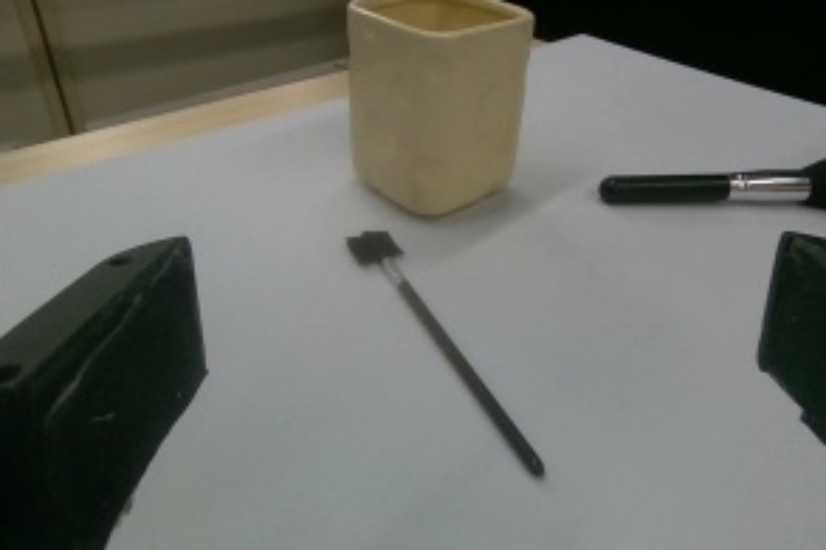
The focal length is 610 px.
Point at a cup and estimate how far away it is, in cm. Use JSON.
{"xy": [438, 38], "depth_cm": 29.1}
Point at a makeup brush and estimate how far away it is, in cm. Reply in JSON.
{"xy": [824, 184], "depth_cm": 36.9}
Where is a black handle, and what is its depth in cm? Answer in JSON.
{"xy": [694, 187], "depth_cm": 37.2}
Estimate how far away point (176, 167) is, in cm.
39.2
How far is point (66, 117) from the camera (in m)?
1.395
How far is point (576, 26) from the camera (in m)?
1.239
